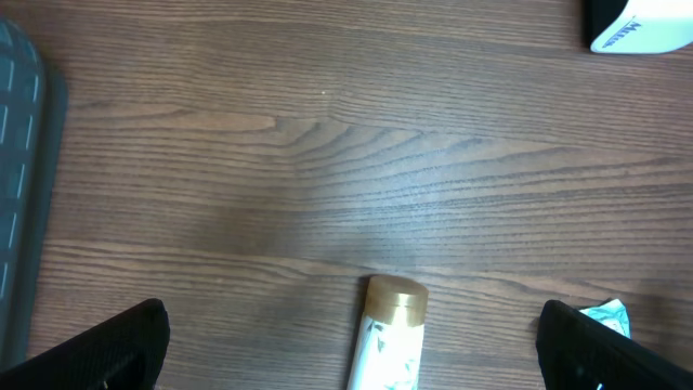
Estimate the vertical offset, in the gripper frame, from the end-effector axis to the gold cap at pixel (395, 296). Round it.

11 cm down.

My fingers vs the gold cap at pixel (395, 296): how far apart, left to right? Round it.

4 cm right.

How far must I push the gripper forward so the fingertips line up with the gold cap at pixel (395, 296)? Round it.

13 cm.

